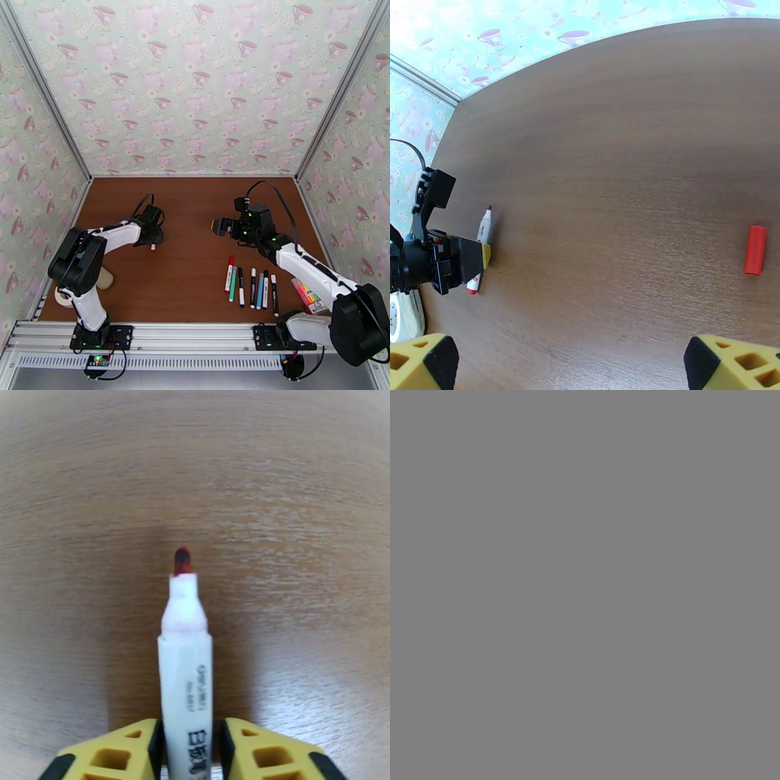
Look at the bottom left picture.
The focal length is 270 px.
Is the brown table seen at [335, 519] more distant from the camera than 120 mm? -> no
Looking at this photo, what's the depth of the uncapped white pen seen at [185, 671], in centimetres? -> 7.1 cm or so.
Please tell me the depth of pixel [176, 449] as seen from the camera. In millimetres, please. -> Roughly 88 mm from the viewpoint.
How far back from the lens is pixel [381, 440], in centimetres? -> Its depth is about 9.3 cm.
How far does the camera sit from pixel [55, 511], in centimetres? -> Depth: 8.6 cm.
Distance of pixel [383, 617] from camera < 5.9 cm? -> no
